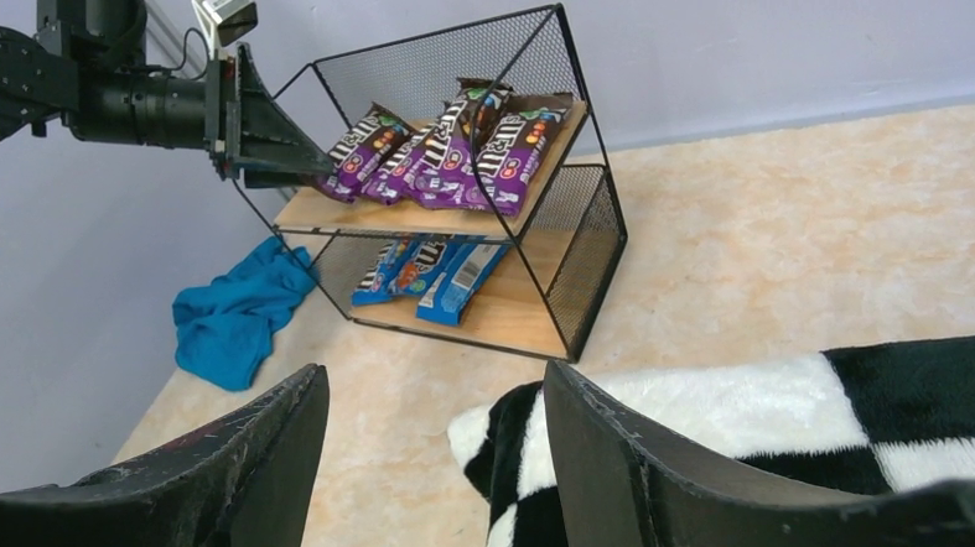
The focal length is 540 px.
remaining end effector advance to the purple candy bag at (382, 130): 37.7 centimeters
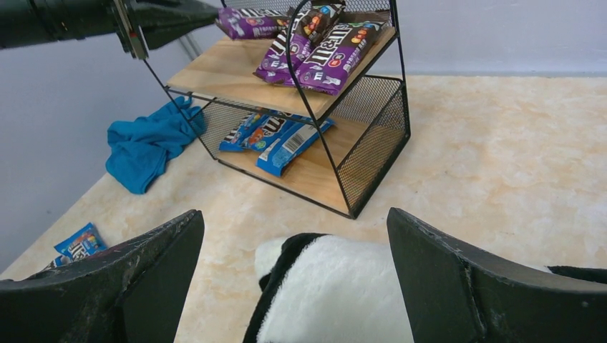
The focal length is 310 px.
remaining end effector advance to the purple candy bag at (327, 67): 18.1 centimeters
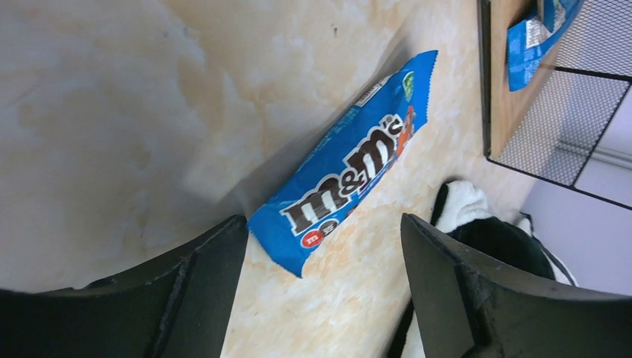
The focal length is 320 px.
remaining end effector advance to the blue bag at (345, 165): 2.7 centimeters
